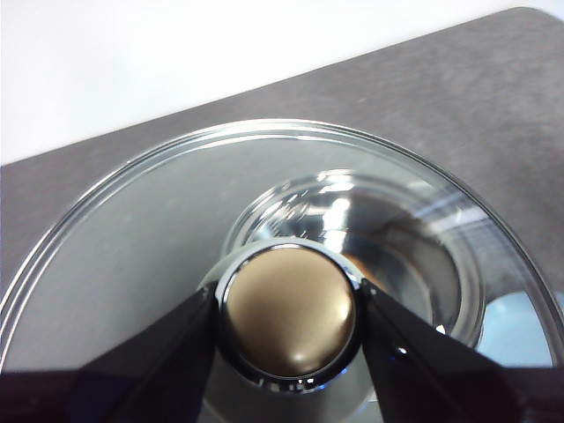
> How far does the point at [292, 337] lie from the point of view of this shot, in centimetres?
10.6 centimetres
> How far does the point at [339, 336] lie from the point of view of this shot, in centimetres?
10.7 centimetres
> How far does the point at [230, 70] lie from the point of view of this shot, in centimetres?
74.0 centimetres
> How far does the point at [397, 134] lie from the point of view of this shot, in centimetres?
68.8 centimetres
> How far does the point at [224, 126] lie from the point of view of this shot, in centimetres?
21.1 centimetres
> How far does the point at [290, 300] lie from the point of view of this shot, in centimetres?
11.0 centimetres
